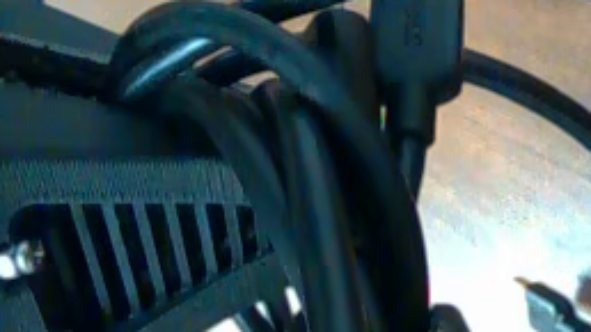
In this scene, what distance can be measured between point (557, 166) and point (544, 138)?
0.013 metres

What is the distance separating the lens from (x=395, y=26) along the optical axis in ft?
0.352

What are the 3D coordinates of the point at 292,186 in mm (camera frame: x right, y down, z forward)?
(0, 2, 95)

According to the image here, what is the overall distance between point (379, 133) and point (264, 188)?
0.017 meters

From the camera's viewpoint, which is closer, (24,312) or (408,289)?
(408,289)

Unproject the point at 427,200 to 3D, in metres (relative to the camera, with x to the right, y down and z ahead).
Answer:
(0.062, 0.016, 0.345)

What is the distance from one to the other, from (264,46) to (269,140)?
0.013m

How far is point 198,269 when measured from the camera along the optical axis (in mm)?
130

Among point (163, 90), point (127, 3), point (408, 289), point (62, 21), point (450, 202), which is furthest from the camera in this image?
point (127, 3)

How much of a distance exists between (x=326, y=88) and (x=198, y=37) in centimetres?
2.2

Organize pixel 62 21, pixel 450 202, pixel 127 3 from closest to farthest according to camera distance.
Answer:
pixel 62 21
pixel 450 202
pixel 127 3

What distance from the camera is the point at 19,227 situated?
0.120 meters

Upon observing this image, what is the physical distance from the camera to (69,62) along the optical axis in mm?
134

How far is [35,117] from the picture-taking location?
120mm

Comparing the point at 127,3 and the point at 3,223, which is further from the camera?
the point at 127,3

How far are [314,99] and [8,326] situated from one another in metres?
0.066

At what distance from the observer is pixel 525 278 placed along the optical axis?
0.270m

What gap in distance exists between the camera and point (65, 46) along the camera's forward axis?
135mm

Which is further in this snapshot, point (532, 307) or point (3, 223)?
point (532, 307)

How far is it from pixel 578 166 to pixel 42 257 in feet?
0.602

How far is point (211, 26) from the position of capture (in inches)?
4.12

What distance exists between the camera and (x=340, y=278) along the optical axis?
0.087 meters

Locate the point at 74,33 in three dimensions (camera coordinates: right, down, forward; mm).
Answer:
(-40, -25, 140)
